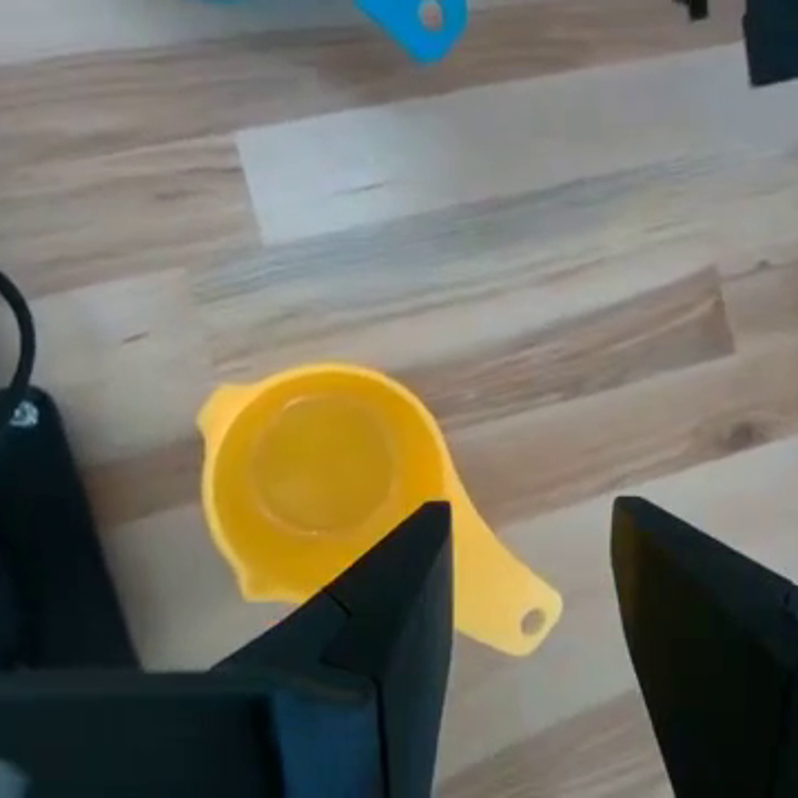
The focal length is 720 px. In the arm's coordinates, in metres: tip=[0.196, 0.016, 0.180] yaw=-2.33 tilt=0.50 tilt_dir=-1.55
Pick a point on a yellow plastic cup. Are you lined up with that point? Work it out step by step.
Yellow plastic cup: at (329, 462)
Where the gripper would land: (324, 454)
Offset right in the image ≈ 0.002 m
Offset up in the image ≈ -0.004 m
Image right, in the arm's axes = (cos(yaw), sin(yaw)) = (cos(-2.33), sin(-2.33)) = (-0.688, -0.725)
Image up, in the arm's axes = (-sin(yaw), cos(yaw)) = (0.725, -0.688)
Move = offset right × image right + offset up × image up = 0.002 × (-0.688, -0.725) + (-0.004) × (0.725, -0.688) = (-0.004, 0.001) m
New position = tip + move = (0.196, 0.016) + (-0.004, 0.001) = (0.192, 0.017) m
Distance to move = √((-0.004)² + 0.001²) = 0.004 m
Lined up (within 0.02 m)? 0.004 < 0.02, so yes
